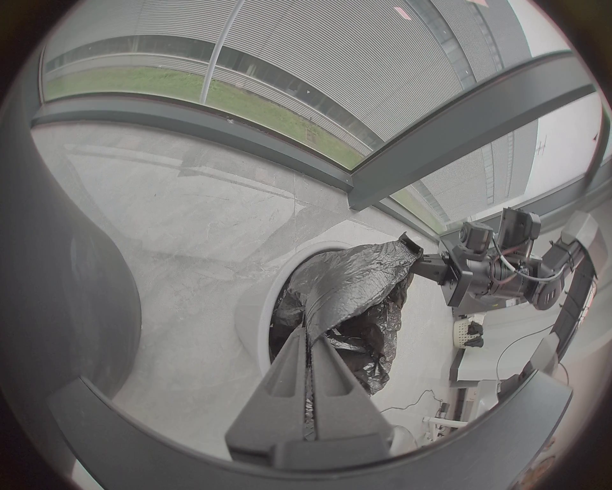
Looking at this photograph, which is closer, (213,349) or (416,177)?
(213,349)

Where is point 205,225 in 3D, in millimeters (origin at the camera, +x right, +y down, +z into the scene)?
(-231, -48, 344)

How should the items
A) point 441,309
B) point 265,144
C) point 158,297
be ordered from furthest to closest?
point 441,309 → point 265,144 → point 158,297

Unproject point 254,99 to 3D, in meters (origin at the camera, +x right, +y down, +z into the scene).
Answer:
(-0.149, -0.426, 0.369)

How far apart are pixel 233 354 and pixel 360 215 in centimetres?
68.0

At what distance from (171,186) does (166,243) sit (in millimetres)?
142

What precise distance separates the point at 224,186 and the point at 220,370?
436mm

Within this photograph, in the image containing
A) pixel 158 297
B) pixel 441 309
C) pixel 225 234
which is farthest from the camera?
pixel 441 309

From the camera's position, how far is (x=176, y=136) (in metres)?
0.34

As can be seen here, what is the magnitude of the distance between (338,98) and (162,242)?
0.59 meters

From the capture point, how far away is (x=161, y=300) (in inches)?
9.81

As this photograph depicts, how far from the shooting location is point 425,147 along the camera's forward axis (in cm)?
40.7

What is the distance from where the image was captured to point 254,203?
43.2 centimetres

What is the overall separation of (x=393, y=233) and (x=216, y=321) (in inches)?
35.95

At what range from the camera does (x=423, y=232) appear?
3.837ft

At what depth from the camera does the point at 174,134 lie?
1.100 feet

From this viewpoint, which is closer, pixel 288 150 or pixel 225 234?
pixel 225 234

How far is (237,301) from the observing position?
33.8 cm

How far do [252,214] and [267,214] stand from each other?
0.141ft

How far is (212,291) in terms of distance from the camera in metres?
0.31

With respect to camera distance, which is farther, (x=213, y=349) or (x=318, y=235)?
(x=318, y=235)

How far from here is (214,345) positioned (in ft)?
0.92

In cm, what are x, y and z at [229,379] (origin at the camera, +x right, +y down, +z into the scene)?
(-16.1, 28.3, 27.1)
